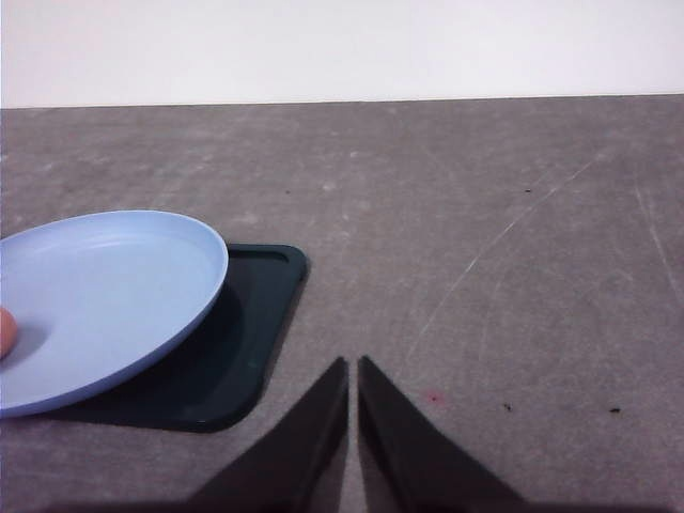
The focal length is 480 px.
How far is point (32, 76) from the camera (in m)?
0.714
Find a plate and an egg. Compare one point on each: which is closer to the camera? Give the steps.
Plate: pixel (105, 291), depth ≈ 33.4 cm
Egg: pixel (8, 325), depth ≈ 27.7 cm
Compare the depths: 27.7 < 33.4
Closer: egg
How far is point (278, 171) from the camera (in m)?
0.509
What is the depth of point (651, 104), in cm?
62.4
